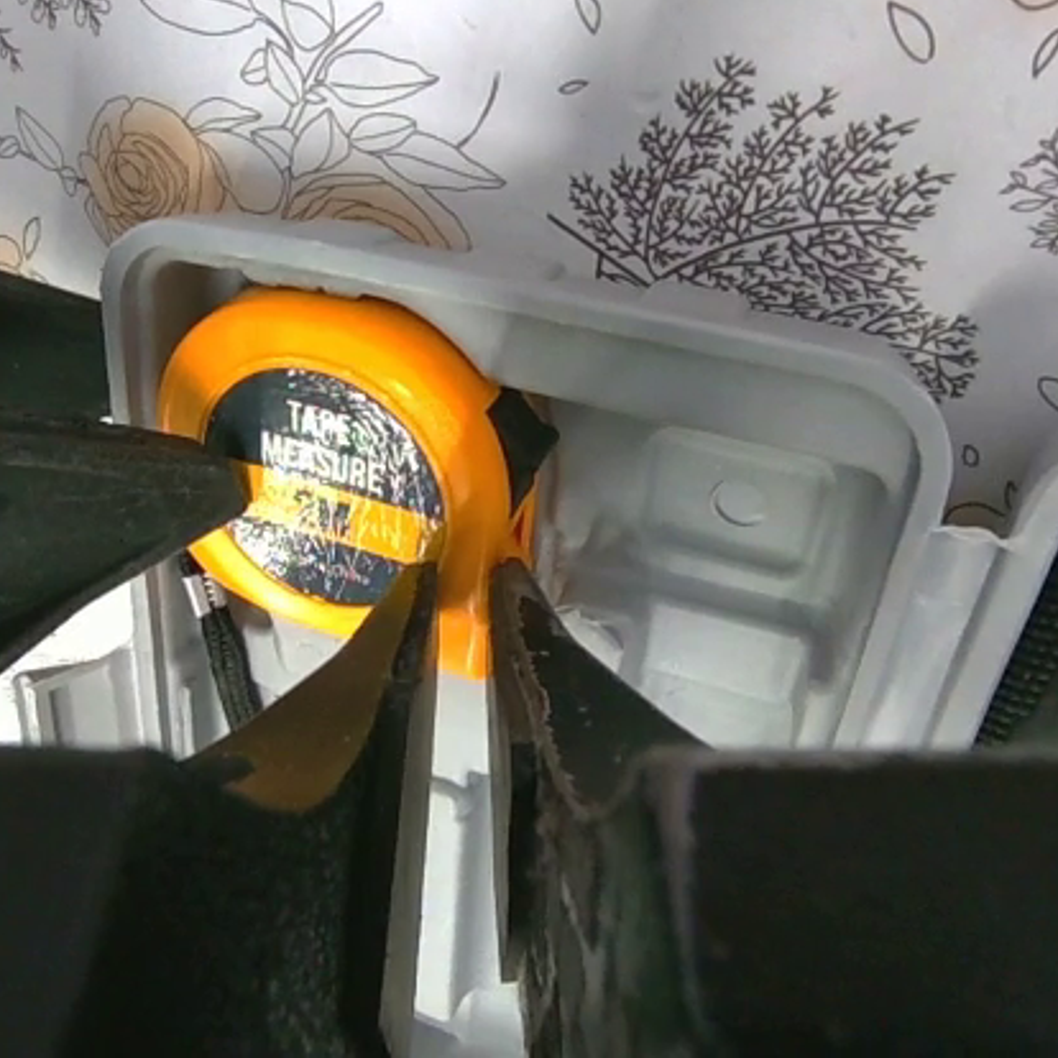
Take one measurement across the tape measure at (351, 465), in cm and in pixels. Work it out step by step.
True span ≈ 5.9 cm
Opposite edges: (159, 406), (528, 520)
Apparent span = sqrt((528 - 159)^2 + (520 - 406)^2) = 386 px
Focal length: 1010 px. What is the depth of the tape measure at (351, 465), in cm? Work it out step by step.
Distance from the camera = focal length * true span / apparent span = 1010 * 5.9 / 386 = 15.4 cm
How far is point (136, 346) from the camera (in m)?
0.154
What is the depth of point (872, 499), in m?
0.131
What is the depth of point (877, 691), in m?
0.131
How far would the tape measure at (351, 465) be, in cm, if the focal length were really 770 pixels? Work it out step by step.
Distance from the camera = focal length * true span / apparent span = 770 * 5.9 / 386 = 11.8 cm
